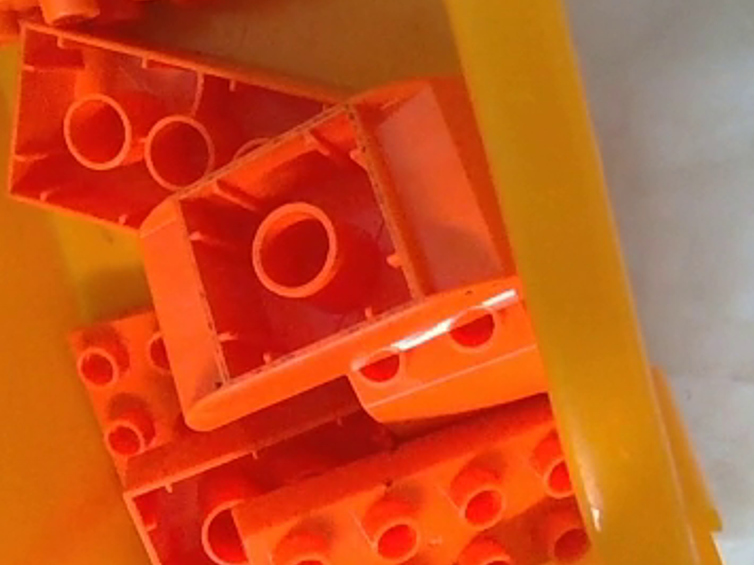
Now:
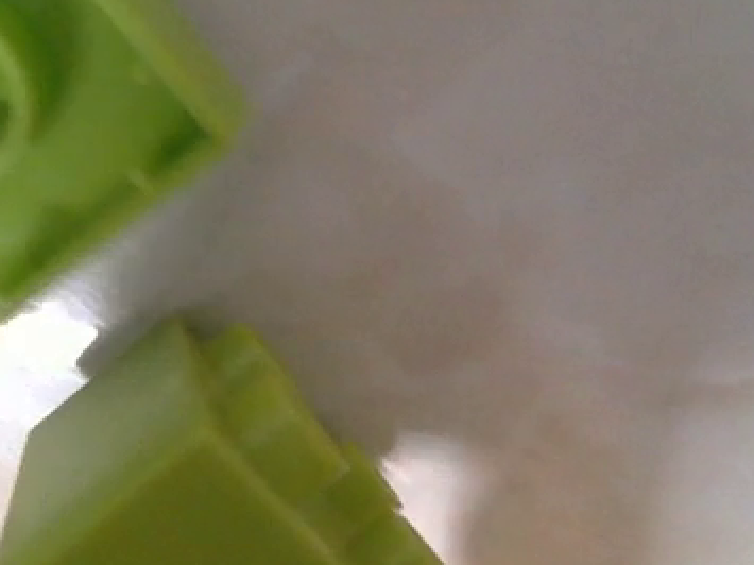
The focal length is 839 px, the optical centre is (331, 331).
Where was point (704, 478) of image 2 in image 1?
out of view
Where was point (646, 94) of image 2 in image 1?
out of view
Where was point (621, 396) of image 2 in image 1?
out of view
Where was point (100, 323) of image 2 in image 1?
out of view
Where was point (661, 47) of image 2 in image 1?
out of view
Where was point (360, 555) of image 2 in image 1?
moved
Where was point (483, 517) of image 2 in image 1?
out of view
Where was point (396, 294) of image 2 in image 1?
out of view
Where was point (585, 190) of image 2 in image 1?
out of view
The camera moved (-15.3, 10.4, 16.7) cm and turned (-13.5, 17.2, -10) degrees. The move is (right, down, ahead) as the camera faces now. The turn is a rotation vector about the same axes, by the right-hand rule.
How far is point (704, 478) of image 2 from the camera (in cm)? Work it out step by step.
In image 1: out of view, so can't triangulate
Depth by eye ≈ 8.7 cm
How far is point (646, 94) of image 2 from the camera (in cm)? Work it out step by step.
In image 1: out of view, so can't triangulate
Depth by eye ≈ 6.9 cm
